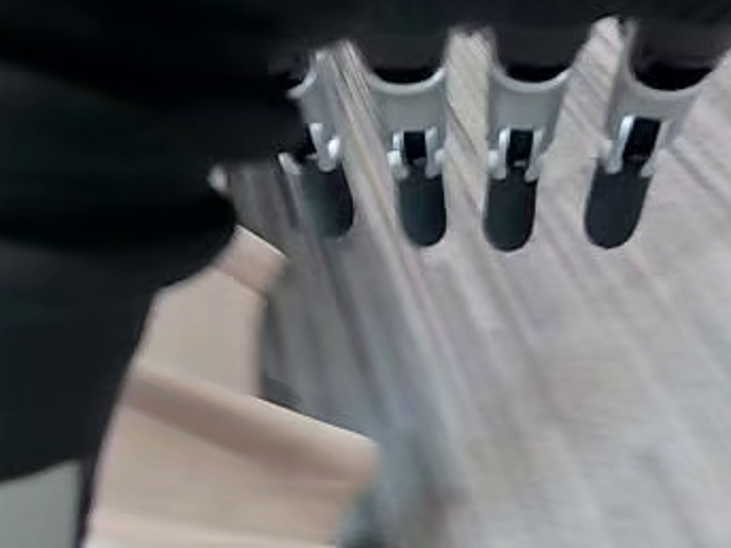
Tell me the distance from the viewpoint to pixel (158, 115). Use a full sentence.

The camera sees pixel (158, 115) at a depth of 8.0 cm.

what depth is pixel (141, 177) at
Use a full sentence.

From the lens, pixel (141, 177) is about 8.3 cm away.

I want to know how far pixel (547, 432) is from the camera. Use a full sentence.

The distance between the lens and pixel (547, 432) is 64.2 cm.

